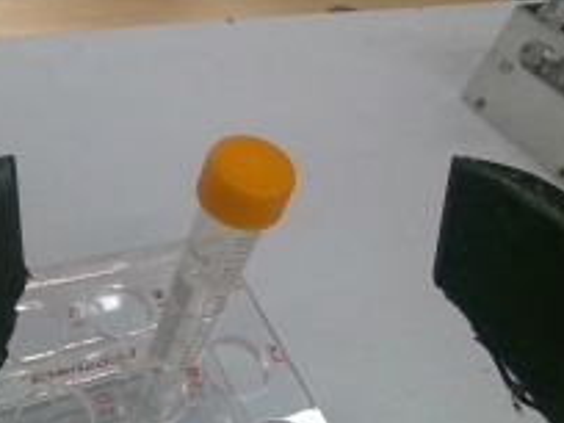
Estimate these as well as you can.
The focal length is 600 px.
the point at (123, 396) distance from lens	141 millimeters
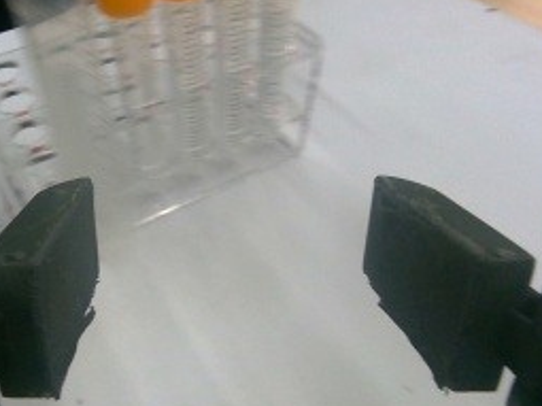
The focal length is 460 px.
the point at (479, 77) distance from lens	337 millimeters
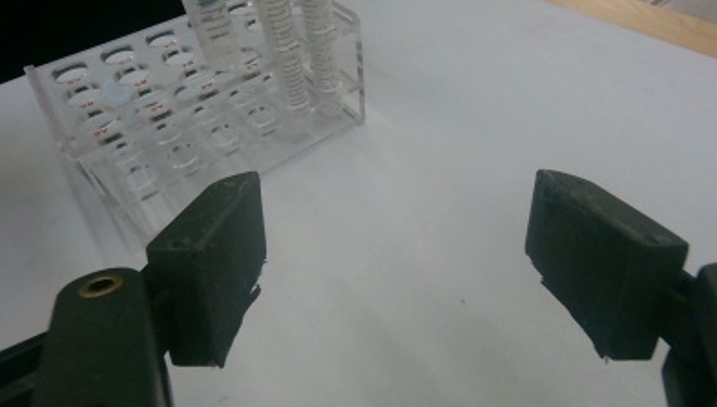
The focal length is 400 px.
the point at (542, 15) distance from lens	341 millimeters
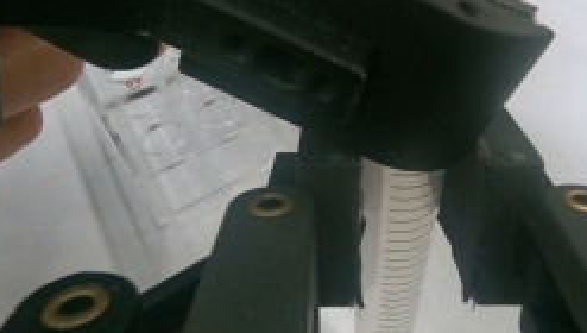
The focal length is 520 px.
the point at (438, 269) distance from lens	192 millimeters
